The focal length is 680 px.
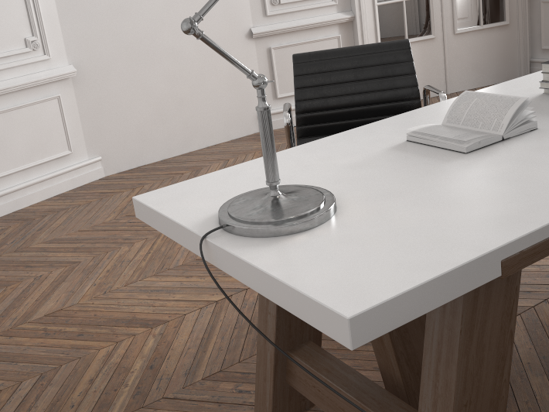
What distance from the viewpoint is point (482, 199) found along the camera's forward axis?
4.92 ft

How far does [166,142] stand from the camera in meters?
4.99

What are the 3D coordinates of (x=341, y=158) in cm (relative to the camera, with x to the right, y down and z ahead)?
(19, -13, 191)

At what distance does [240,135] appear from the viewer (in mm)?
5327

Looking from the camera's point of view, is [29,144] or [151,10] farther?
[151,10]

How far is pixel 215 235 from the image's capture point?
150cm

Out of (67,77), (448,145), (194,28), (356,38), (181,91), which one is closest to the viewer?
(194,28)

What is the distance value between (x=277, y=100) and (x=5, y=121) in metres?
2.14

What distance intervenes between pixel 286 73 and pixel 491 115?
3566 mm

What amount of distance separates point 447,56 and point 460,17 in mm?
332

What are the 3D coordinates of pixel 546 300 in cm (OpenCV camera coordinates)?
(97, 34, 253)

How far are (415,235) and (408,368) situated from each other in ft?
1.98

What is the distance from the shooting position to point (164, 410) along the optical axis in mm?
2193

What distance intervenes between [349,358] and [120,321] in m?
0.97

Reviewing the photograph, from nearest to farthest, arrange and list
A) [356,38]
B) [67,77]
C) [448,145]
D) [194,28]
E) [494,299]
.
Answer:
[194,28] → [494,299] → [448,145] → [67,77] → [356,38]

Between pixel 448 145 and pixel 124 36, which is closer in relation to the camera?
pixel 448 145

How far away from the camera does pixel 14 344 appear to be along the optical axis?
269cm

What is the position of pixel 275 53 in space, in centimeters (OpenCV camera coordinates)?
(1, -119, 529)

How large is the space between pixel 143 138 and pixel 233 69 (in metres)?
0.89

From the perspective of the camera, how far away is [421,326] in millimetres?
1834

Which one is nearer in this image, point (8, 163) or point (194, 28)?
point (194, 28)

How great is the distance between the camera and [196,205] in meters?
1.69

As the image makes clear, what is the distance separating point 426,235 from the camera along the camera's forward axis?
1358 millimetres
